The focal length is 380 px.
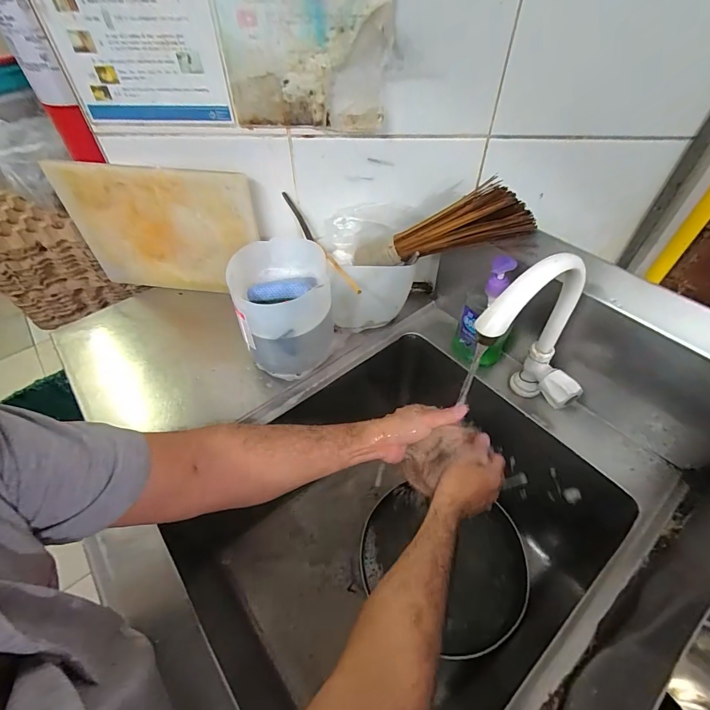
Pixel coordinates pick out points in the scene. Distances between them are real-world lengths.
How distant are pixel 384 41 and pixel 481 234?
27.8 cm

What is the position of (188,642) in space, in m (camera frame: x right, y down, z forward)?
(-0.182, 0.315, 0.414)

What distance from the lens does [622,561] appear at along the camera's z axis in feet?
1.518

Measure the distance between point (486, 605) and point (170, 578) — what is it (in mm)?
503

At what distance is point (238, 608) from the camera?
2.250ft

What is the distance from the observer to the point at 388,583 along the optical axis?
1.199 feet

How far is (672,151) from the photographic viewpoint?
57.1 cm

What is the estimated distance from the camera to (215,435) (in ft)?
1.240

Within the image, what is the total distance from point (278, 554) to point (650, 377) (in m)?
0.698

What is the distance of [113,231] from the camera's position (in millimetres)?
704

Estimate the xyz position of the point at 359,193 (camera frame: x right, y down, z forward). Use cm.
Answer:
(0.8, -27.8, 64.9)

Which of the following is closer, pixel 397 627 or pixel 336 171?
pixel 397 627

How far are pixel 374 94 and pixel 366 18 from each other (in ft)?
0.262

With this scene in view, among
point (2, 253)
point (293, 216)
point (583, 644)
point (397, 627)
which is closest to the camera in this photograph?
point (397, 627)

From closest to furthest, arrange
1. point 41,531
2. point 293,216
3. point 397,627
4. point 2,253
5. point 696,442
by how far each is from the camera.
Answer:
point 41,531 → point 397,627 → point 696,442 → point 293,216 → point 2,253

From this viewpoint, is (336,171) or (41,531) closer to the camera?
(41,531)

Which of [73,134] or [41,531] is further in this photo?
[73,134]

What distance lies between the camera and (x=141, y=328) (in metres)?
0.735

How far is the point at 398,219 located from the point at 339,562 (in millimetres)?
653

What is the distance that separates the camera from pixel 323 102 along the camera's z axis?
535 millimetres

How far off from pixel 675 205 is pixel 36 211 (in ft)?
4.096

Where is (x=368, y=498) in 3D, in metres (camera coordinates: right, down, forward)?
(0.028, 0.313, 0.826)

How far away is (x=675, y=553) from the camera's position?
1.431 feet
